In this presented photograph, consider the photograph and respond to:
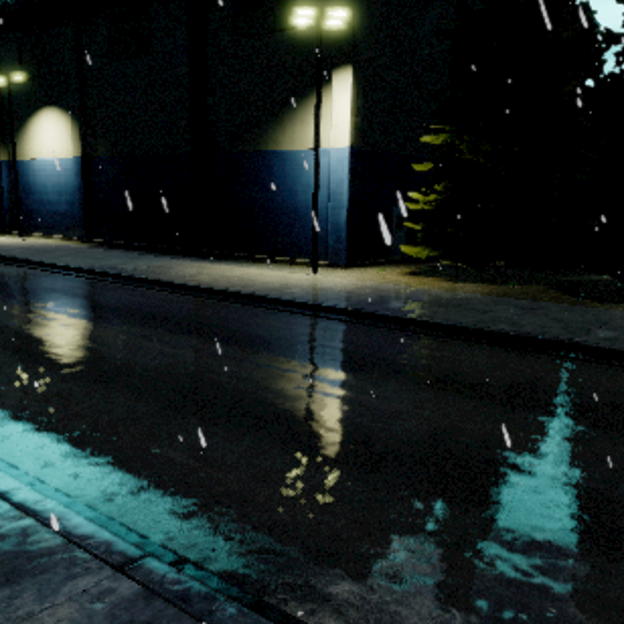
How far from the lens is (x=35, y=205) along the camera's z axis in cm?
4499

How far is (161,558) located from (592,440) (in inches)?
250

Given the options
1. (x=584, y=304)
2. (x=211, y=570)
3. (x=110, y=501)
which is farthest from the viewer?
(x=584, y=304)

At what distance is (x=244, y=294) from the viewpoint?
20219 mm

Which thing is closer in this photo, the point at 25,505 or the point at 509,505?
the point at 25,505

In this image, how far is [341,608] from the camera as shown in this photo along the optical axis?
207 inches

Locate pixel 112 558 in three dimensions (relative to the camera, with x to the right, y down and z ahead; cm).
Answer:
(-170, 210, 537)

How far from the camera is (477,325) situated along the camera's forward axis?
16.1 metres

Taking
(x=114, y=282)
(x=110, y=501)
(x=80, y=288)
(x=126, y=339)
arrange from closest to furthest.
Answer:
(x=110, y=501) < (x=126, y=339) < (x=80, y=288) < (x=114, y=282)

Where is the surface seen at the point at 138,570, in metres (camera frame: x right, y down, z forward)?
(-1.43, 2.14, 5.21)

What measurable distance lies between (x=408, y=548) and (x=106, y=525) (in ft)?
9.82

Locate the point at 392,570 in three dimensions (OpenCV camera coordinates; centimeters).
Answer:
(72, 237, 583)

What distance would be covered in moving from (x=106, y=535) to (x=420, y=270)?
24.5m

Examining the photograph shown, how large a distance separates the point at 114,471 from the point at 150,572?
282cm

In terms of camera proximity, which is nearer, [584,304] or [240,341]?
[240,341]

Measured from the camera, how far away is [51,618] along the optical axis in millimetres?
4608

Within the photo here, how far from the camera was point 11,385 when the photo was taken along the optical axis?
11.1 m

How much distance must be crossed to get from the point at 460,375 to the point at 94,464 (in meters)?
7.17

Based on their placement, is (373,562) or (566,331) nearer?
(373,562)

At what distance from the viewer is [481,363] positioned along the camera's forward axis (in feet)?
43.9

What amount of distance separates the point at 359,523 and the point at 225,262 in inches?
992

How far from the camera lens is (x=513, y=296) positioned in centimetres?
2184

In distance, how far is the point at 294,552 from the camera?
20.0ft
